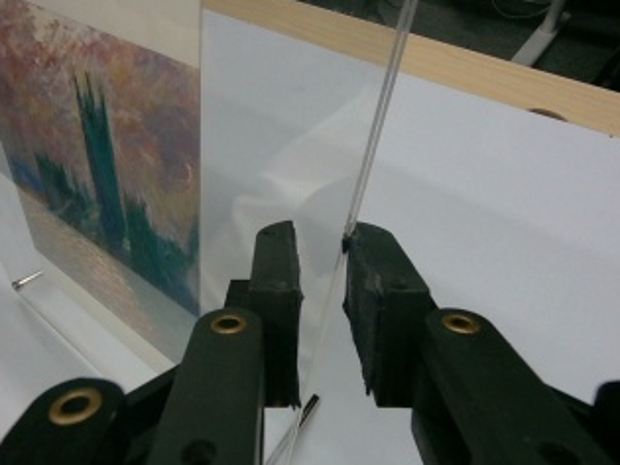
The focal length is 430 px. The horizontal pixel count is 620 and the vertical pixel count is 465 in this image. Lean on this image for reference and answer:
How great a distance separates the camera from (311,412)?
25.7 cm

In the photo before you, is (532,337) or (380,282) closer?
(380,282)

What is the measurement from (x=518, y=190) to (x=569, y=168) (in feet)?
0.16

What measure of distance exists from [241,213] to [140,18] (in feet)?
0.20

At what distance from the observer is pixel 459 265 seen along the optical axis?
0.31 metres

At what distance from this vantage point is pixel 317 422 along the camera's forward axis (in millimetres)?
254

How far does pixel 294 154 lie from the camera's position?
0.342ft

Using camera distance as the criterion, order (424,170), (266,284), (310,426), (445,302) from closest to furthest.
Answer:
(266,284), (310,426), (445,302), (424,170)

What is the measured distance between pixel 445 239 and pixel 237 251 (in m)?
0.21

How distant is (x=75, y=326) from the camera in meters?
0.29

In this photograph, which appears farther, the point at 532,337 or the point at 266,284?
the point at 532,337

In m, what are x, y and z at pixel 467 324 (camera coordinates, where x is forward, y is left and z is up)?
(0.073, -0.026, -0.015)

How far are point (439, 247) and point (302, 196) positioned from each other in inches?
9.10

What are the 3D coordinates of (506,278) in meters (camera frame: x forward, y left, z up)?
(0.303, -0.135, -0.032)

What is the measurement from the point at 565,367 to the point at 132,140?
0.27 m

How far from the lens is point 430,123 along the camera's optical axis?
1.303 ft

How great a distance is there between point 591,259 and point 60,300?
1.240ft

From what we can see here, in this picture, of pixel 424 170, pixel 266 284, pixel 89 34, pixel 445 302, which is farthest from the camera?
pixel 424 170

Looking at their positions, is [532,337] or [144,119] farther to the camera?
[532,337]

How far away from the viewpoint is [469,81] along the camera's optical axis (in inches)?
18.19

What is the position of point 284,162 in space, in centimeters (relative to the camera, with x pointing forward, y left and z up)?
(10.9, 0.7, 1.8)

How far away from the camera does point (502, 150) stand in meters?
0.37

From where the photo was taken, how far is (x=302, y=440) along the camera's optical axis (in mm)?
248
